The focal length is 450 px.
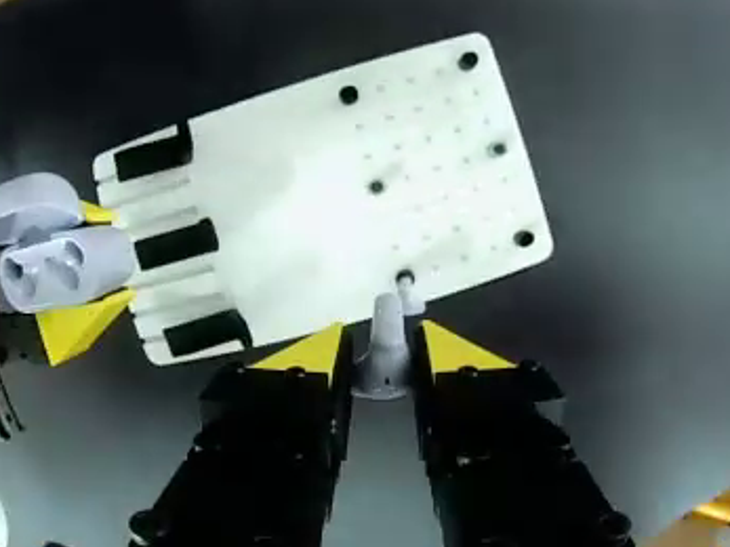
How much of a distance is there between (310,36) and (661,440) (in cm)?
43.4

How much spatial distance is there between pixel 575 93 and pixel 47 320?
32.5 cm

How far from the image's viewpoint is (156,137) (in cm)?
27.8

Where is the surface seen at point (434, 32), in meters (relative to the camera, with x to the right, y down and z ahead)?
(0.045, -0.159, 0.262)

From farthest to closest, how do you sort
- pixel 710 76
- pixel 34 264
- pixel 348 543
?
1. pixel 348 543
2. pixel 710 76
3. pixel 34 264

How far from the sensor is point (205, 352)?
0.303m

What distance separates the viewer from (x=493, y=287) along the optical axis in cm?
29.0

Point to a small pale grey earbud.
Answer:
[379, 356]

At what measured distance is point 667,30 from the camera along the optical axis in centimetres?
25.1

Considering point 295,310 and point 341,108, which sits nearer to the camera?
point 341,108

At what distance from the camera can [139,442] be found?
12.86 inches

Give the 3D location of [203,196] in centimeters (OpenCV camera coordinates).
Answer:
(-10.9, -4.7, 28.1)

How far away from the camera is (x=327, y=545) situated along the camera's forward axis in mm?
337

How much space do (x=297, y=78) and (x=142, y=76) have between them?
0.122 m

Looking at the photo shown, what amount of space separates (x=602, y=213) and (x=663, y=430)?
20.9cm

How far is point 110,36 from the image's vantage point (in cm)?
27.1

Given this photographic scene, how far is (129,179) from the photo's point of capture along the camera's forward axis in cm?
26.1

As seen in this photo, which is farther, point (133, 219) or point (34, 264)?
point (133, 219)
